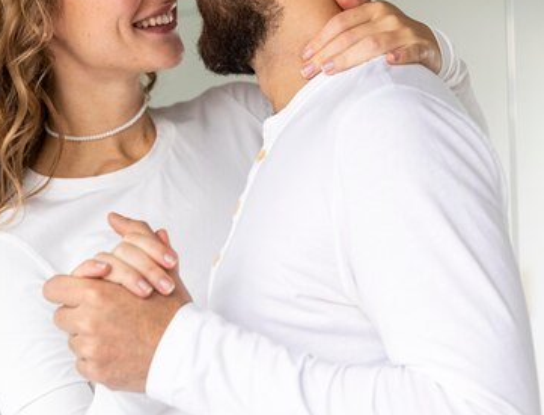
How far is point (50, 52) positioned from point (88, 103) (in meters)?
0.11

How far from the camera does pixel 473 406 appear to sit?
120cm

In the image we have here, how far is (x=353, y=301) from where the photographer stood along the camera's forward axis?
137 cm

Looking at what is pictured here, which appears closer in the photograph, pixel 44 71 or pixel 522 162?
pixel 44 71

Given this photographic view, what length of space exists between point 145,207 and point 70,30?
0.31m

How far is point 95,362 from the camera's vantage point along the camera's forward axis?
138 cm

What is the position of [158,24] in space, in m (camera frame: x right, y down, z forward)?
(-0.18, -0.30, 2.07)

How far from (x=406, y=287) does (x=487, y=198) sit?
0.42 feet

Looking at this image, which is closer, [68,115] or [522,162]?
[68,115]

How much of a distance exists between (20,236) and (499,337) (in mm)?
999

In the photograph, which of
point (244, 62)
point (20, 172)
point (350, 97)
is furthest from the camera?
point (20, 172)

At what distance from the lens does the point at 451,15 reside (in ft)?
10.8

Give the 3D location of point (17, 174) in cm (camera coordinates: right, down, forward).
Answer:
(-42, -5, 208)

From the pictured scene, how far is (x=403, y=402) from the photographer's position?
1.21 metres

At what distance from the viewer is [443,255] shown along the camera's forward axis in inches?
48.1

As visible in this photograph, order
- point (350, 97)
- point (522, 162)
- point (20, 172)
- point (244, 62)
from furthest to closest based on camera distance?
point (522, 162) > point (20, 172) > point (244, 62) > point (350, 97)

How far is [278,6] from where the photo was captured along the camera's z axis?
1561mm

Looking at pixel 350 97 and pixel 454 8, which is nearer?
pixel 350 97

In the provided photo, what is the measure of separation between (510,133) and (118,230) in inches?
74.9

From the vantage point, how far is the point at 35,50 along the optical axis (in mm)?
2055

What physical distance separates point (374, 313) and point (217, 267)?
0.30 meters

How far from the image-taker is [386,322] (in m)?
1.25

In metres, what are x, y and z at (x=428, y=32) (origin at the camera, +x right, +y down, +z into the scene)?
(0.20, -0.23, 1.66)
